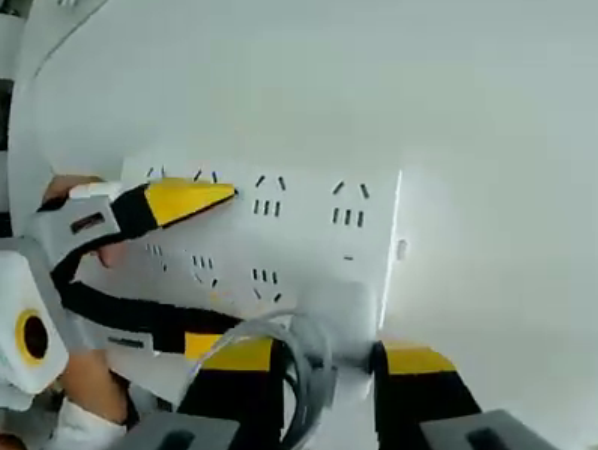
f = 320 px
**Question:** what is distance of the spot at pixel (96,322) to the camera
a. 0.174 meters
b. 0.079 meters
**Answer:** a

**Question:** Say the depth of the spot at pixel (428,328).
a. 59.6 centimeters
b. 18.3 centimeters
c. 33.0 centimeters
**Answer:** b

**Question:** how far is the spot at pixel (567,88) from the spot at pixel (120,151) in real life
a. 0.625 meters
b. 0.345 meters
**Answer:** b

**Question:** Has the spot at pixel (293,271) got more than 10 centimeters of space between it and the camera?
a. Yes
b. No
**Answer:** a

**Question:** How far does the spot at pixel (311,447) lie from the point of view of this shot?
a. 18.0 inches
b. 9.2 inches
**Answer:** b

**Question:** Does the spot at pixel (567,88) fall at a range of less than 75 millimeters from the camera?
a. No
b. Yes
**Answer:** a

